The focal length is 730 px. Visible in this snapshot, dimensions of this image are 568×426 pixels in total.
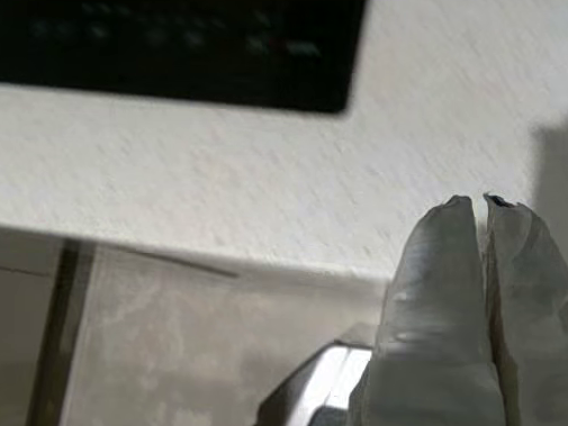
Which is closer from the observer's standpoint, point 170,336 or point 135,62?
point 135,62

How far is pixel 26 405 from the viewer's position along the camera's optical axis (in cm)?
142.4

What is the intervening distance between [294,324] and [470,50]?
958 millimetres

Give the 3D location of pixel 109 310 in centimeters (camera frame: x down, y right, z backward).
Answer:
(19.7, -33.7, -150.5)

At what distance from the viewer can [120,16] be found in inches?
21.18

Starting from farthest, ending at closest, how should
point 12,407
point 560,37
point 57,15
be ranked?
point 12,407
point 57,15
point 560,37

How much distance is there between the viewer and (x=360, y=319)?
128.5 centimetres

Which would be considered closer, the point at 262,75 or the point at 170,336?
the point at 262,75

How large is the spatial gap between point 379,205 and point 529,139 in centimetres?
9.8

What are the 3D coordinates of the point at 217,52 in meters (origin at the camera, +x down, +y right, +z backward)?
(-0.106, -0.041, -0.501)

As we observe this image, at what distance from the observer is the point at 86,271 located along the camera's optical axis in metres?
1.534

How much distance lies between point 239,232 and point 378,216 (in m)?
0.092

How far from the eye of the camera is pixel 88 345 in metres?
1.518

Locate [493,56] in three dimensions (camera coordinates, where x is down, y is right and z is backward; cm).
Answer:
(-9.5, 12.7, -43.2)

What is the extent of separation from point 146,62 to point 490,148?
244 millimetres

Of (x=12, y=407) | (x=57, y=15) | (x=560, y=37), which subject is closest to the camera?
(x=560, y=37)

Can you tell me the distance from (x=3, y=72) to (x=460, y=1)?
13.13 inches

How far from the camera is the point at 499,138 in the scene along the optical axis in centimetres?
42.1

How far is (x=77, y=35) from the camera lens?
1.806 feet

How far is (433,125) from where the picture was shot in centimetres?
43.9

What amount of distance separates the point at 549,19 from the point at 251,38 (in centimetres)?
19.1

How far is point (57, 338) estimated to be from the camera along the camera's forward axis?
1.486 metres

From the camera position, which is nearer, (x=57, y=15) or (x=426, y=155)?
(x=426, y=155)
